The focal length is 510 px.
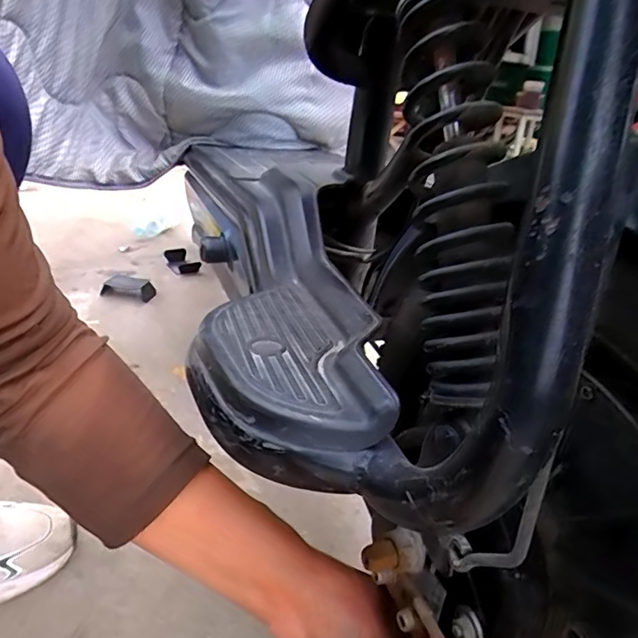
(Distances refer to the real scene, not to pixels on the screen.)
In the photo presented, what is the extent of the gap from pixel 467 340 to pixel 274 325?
12.6 cm

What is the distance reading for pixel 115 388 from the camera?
1.100 ft

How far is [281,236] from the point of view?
0.425m

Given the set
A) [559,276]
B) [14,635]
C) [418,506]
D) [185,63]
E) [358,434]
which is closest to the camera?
[559,276]

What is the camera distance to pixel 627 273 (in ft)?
0.718

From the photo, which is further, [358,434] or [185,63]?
[185,63]

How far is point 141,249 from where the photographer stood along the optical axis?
1.315 meters

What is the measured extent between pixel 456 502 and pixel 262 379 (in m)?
0.113

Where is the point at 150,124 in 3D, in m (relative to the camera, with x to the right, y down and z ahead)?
(-0.275, -0.317, 0.832)

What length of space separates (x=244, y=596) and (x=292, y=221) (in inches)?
11.00

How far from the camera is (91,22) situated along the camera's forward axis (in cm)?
78.4

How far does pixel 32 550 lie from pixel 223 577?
0.265m

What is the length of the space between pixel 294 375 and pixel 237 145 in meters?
0.678

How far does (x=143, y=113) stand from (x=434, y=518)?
825 millimetres

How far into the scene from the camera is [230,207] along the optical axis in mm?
517

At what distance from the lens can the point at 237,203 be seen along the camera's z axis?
19.52 inches

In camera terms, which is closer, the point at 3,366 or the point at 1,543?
the point at 3,366

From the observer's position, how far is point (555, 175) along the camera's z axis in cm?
14.7

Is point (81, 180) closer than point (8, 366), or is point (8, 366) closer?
point (8, 366)

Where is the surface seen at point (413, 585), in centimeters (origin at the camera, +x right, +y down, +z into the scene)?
(5.2, 14.8, 28.4)

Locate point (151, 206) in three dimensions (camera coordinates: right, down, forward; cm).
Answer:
(-54.3, -36.4, 165.7)

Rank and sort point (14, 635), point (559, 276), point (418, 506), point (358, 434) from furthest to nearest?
point (14, 635), point (358, 434), point (418, 506), point (559, 276)

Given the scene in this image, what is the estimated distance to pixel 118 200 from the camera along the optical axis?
5.590ft
